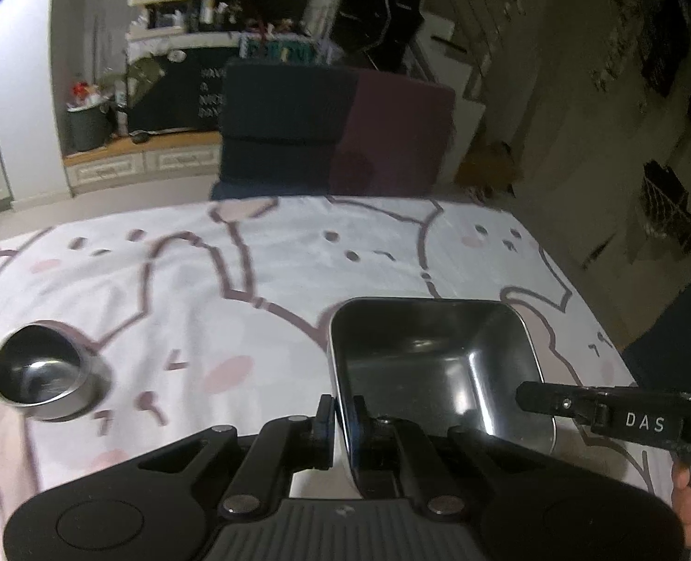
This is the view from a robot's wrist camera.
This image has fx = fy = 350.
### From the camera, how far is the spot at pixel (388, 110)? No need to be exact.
The spot at pixel (388, 110) has a depth from the camera of 172 cm.

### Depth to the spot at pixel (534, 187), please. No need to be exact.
From where the picture was taken, the spot at pixel (534, 187) is about 255 cm away.

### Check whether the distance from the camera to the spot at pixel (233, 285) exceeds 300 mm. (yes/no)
yes

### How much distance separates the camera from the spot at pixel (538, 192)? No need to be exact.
The range from the camera to the spot at pixel (538, 192) is 251 cm.

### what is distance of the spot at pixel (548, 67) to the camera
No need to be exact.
The spot at pixel (548, 67) appears at a camera distance of 209 cm.

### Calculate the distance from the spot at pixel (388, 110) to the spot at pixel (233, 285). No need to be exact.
The distance separating the spot at pixel (388, 110) and the spot at pixel (233, 285) is roughly 168 cm.

